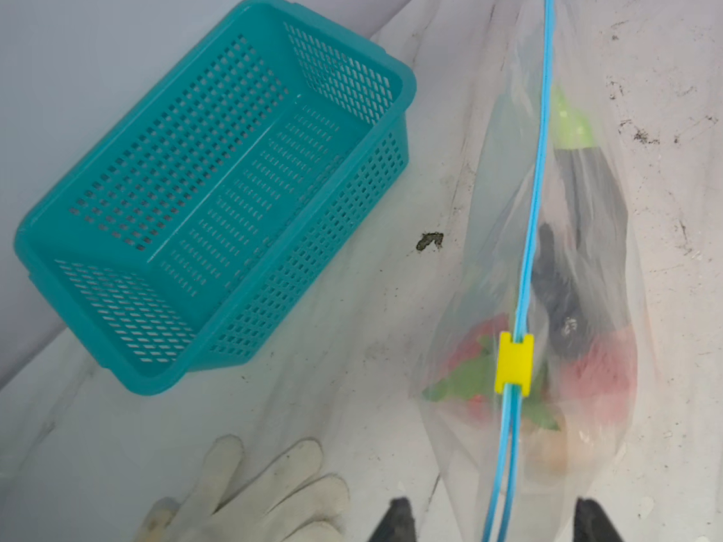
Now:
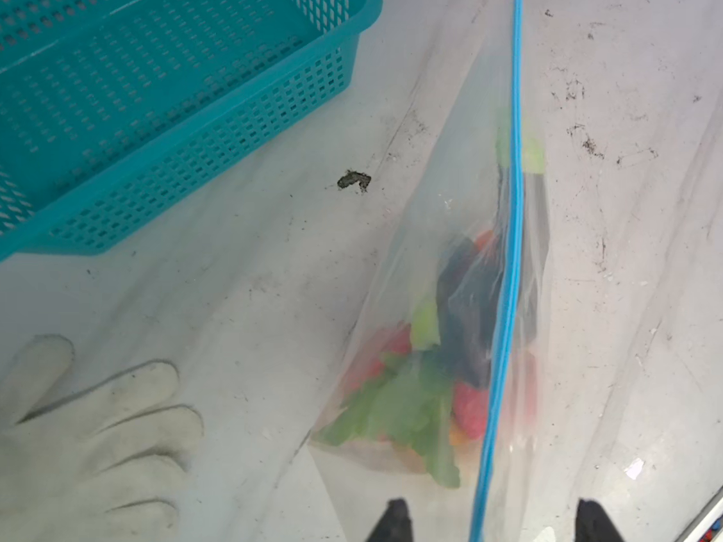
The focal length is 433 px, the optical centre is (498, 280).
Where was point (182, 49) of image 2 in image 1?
[279, 181]
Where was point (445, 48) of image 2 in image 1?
[482, 101]
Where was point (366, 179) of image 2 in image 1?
[439, 237]
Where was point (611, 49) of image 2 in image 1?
[639, 40]
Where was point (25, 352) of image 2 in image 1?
[210, 454]
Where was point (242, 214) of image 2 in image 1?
[346, 298]
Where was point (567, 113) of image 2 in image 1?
[610, 115]
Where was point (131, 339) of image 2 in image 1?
[281, 426]
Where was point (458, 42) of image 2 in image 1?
[493, 91]
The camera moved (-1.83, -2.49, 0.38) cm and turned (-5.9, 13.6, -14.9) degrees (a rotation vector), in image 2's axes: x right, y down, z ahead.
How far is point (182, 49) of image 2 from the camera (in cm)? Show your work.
In image 1: (279, 181)
Lens distortion: small, but non-square pixels can throw off triangulation
Estimated depth ≈ 42.9 cm
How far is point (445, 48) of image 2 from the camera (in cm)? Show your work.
In image 1: (482, 101)
Lens distortion: small, but non-square pixels can throw off triangulation
Estimated depth ≈ 48.2 cm
